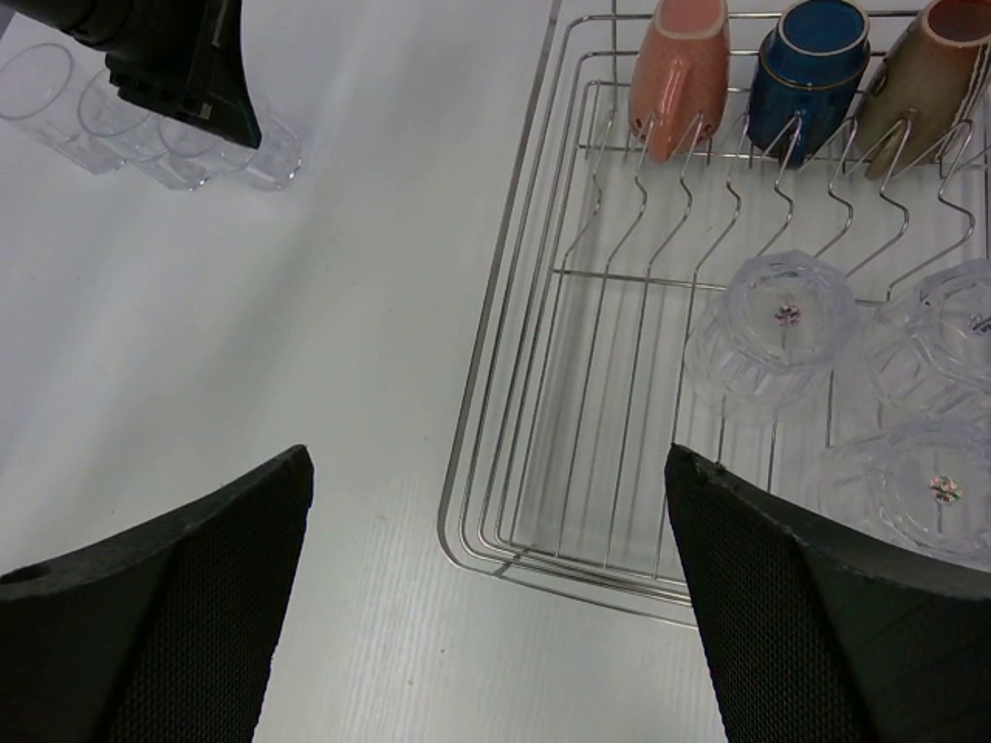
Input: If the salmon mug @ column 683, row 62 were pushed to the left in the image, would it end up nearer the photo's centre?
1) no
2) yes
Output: 2) yes
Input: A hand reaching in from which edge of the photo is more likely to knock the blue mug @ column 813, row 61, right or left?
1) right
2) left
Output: 1) right
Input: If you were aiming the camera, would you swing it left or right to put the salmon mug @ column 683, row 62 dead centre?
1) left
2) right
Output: 2) right
